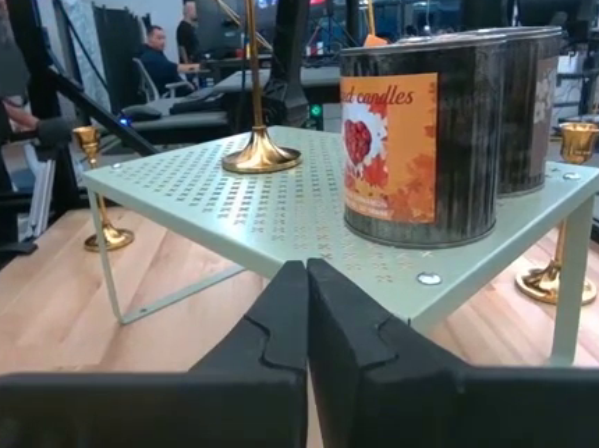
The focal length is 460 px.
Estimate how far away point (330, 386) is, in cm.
8.0
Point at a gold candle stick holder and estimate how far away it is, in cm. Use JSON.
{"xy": [539, 281], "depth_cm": 43.8}
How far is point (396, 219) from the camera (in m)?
0.206
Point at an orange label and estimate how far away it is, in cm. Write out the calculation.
Location: (387, 102)
Edges: (389, 77), (389, 219)
Span in pixels = 219 - 77 = 142 px
True span ≈ 6.3 cm
Depth = focal length · true span / span in pixels = 460 · 6.3 / 142 = 20.4 cm
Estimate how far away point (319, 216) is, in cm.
25.5
